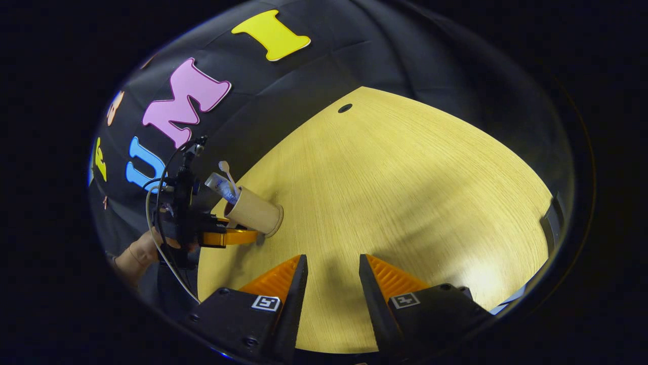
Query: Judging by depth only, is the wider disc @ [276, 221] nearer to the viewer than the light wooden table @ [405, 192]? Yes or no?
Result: no
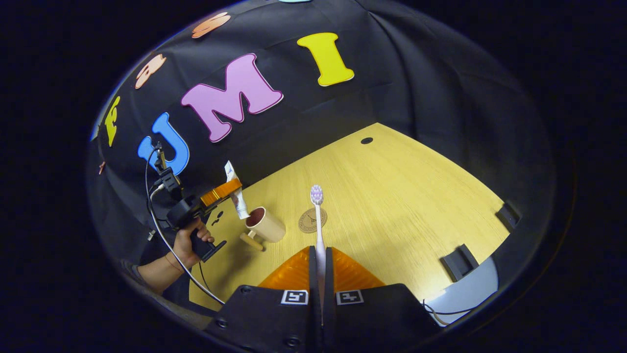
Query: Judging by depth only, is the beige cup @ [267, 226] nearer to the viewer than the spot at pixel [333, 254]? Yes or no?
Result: no
